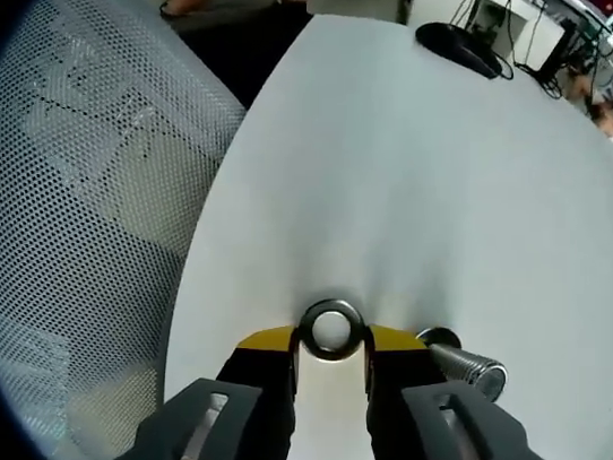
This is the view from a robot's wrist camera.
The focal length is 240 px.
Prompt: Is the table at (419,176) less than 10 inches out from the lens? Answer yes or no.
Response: Yes

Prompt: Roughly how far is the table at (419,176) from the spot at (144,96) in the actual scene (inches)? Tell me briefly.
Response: The distance separating the table at (419,176) and the spot at (144,96) is roughly 7.8 inches.

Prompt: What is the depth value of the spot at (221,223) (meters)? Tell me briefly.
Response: The camera is separated from the spot at (221,223) by 0.151 meters.

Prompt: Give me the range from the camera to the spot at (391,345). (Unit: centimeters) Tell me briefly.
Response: The depth of the spot at (391,345) is 8.5 centimeters.

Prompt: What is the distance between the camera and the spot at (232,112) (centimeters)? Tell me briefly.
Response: Along the camera's viewing axis, the spot at (232,112) is 17.7 centimeters out.

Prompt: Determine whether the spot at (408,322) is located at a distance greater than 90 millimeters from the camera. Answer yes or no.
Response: Yes

